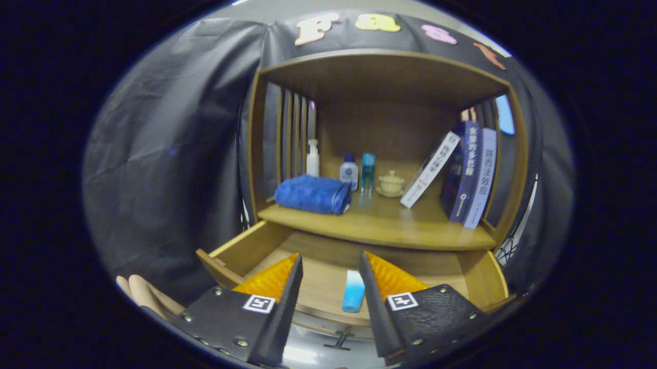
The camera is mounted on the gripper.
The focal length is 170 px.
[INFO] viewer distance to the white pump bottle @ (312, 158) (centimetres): 53.7
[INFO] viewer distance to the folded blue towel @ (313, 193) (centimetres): 36.3
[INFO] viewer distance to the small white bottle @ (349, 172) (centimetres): 54.3
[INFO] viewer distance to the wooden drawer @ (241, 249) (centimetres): 28.4
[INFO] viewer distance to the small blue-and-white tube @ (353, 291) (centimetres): 24.7
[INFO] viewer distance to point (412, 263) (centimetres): 33.9
